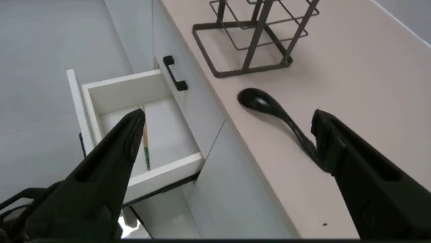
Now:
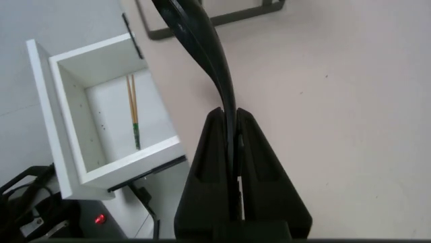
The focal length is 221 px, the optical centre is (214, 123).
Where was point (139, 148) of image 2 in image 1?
[149, 168]
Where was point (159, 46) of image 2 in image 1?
[224, 82]
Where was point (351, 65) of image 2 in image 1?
[332, 101]
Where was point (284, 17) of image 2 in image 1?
[291, 71]
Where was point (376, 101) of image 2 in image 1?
[348, 122]
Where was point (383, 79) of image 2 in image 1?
[350, 110]
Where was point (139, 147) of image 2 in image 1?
[149, 168]
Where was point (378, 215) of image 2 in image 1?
hidden
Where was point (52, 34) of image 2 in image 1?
[51, 65]
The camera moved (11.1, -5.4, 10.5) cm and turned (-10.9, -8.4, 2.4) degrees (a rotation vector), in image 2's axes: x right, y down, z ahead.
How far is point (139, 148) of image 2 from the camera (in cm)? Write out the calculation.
Same point in image 1: (149, 168)
Lens distortion: small
Corrected for the turn = (149, 168) rotated by (10.9, 8.4, -2.4) degrees = (185, 126)
Shift in x = 185 - 139 = 46 px
Pixels from centre = 185 - 214 = -29 px
Depth = (focal length * move right - pixels from centre * move ahead) / shift = (221 * 11.1 - (-29) * 10.5) / 46 = (2453.1 - (-304.5)) / 46 = 2757.6 / 46 = 59.9 cm
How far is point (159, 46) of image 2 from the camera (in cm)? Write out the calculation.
Same point in image 1: (224, 82)
Lens distortion: small
Corrected for the turn = (224, 82) rotated by (10.9, 8.4, -2.4) degrees = (256, 34)
Shift in x = 256 - 159 = 97 px
Pixels from centre = 256 - 214 = 42 px
Depth = (focal length * move right - pixels from centre * move ahead) / shift = (221 * 11.1 - 42 * 10.5) / 97 = (2453.1 - 441) / 97 = 2012.1 / 97 = 20.7 cm
